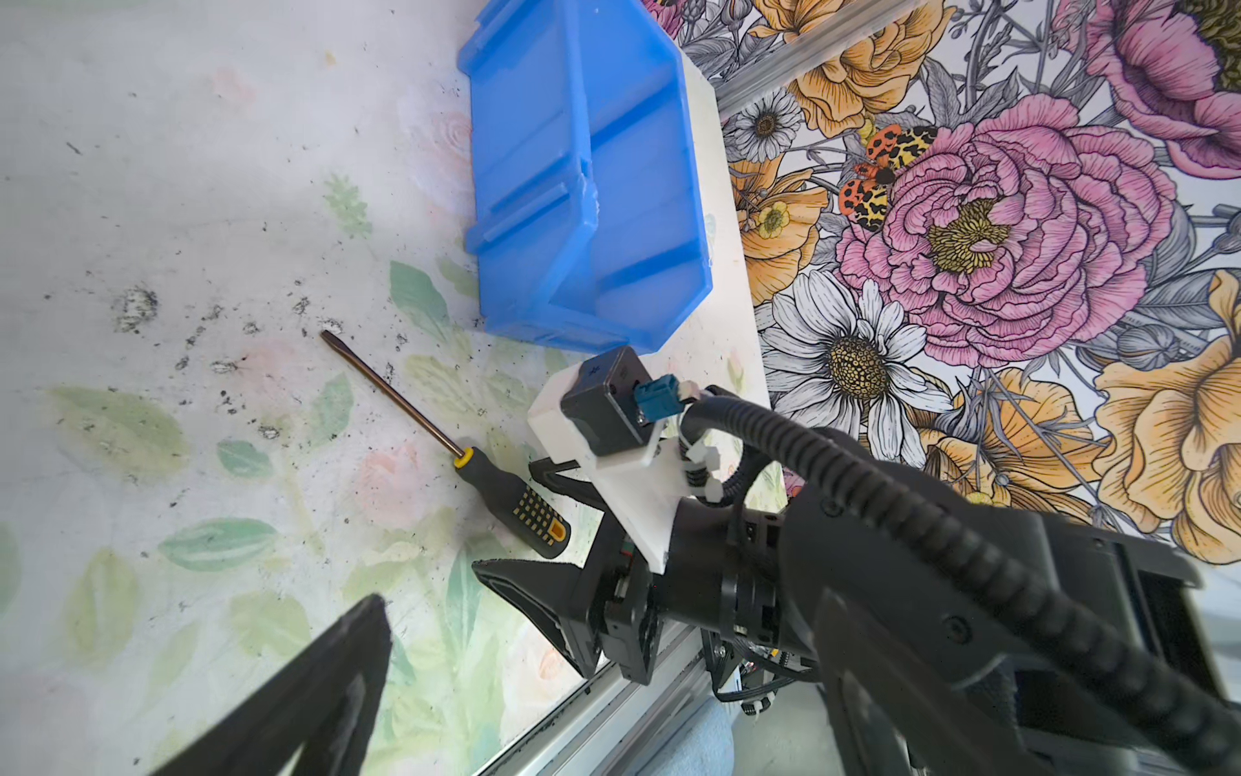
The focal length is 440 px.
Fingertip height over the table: 18 cm
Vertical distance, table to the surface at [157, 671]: 0 cm
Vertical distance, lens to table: 25 cm
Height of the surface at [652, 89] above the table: 9 cm
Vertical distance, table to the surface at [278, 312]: 0 cm
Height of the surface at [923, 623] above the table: 23 cm
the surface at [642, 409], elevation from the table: 15 cm
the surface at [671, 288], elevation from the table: 8 cm
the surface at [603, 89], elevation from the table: 5 cm
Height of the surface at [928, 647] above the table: 24 cm
